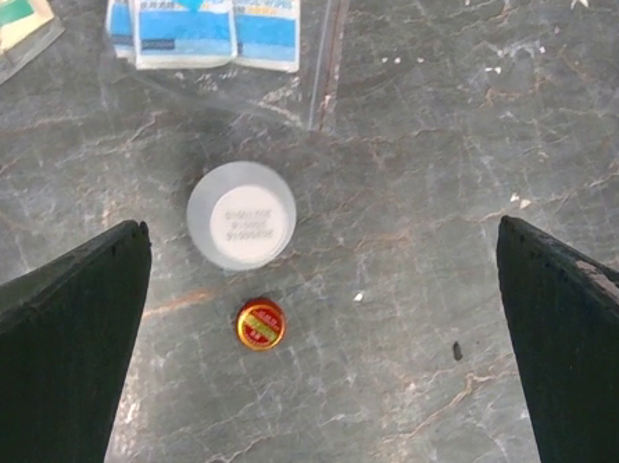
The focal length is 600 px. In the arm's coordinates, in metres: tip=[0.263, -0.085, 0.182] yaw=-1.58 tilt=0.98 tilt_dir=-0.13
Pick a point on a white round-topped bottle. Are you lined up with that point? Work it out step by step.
White round-topped bottle: pixel (243, 200)
Where the gripper would land if lowered vertically: (286, 225)
Offset right in the image ≈ -0.016 m
Offset up in the image ≈ 0.009 m
Image right, in the arm's axes = (cos(yaw), sin(yaw)) = (cos(-1.58), sin(-1.58)) = (-0.009, -1.000)
Image up, in the arm's axes = (-sin(yaw), cos(yaw)) = (1.000, -0.009)
Move = offset right × image right + offset up × image up = -0.016 × (-0.009, -1.000) + 0.009 × (1.000, -0.009) = (0.009, 0.016) m
Target = tip + move = (0.263, -0.085) + (0.009, 0.016) = (0.272, -0.069) m
Distance to move = √(0.009² + 0.016²) = 0.018 m
Lined up (within 0.02 m)? 0.018 < 0.02, so yes
